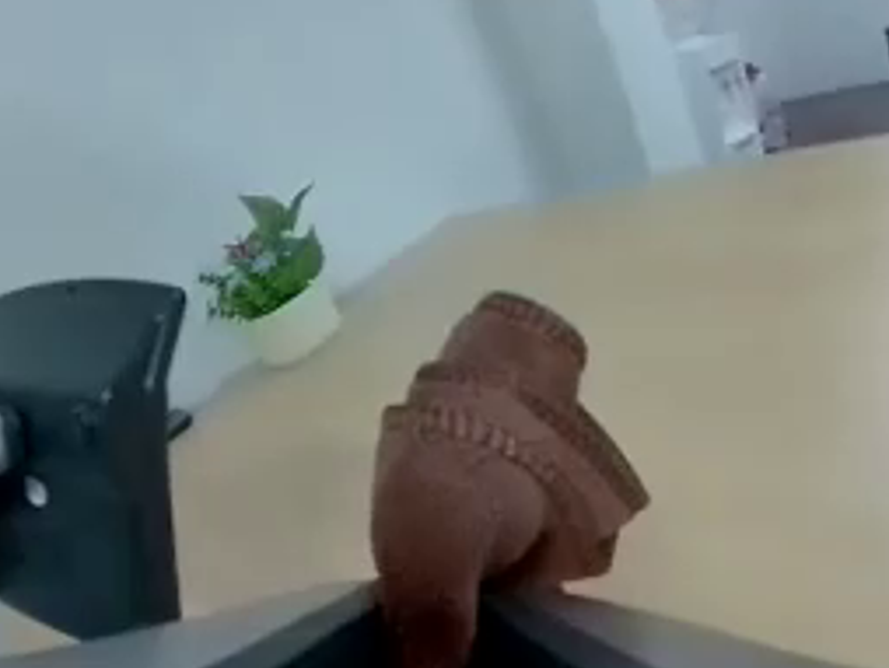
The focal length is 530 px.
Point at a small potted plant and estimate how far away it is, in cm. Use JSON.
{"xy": [271, 288], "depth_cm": 67.2}
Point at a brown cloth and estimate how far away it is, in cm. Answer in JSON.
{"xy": [502, 484], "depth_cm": 9.8}
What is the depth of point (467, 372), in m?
0.108
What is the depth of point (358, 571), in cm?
31.0
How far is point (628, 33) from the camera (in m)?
1.286
